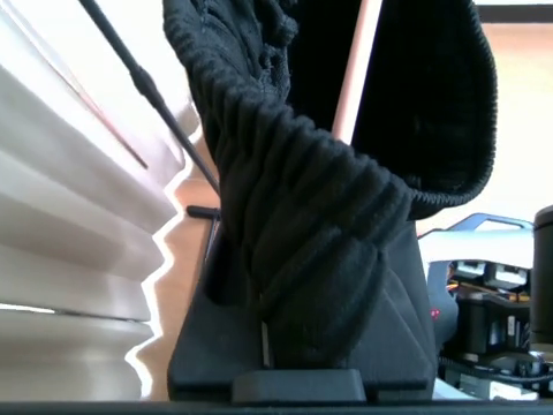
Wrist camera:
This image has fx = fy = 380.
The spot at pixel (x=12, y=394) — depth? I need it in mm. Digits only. 728
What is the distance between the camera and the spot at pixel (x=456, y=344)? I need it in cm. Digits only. 96.7
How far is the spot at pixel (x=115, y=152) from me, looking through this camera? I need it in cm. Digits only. 99.5
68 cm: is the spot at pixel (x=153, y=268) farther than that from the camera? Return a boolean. True
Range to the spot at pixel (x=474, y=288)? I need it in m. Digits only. 1.047
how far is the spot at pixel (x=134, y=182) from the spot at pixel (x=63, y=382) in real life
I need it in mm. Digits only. 567
